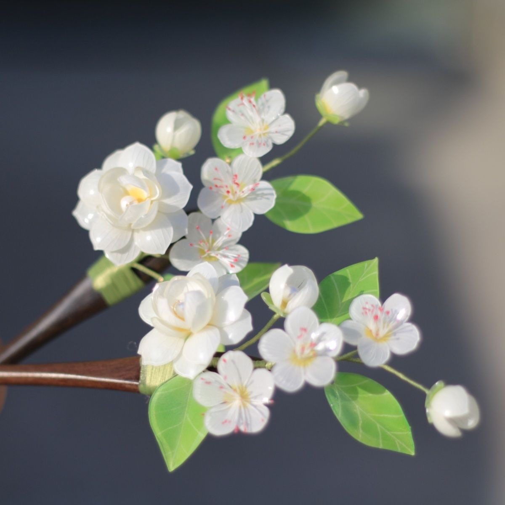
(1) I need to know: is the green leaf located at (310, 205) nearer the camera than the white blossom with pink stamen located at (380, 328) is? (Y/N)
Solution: N
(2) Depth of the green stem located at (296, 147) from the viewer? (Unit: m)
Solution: 0.230 meters
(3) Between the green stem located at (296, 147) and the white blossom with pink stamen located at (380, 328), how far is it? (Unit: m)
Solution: 0.064 meters
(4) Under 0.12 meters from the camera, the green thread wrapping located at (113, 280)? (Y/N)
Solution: N
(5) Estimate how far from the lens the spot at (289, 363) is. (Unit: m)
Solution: 0.178 meters
